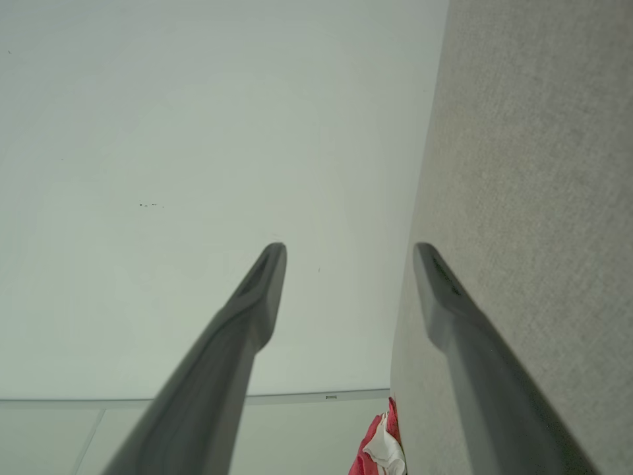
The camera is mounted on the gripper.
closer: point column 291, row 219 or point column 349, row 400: point column 291, row 219
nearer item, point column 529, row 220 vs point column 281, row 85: point column 529, row 220
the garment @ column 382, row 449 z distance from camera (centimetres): 57.2
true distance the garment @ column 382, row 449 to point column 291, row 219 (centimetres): 47.0
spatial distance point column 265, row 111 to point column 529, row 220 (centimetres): 48.9
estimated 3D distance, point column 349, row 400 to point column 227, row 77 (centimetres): 104.9
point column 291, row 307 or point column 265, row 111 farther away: point column 291, row 307
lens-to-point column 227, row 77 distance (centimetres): 52.9
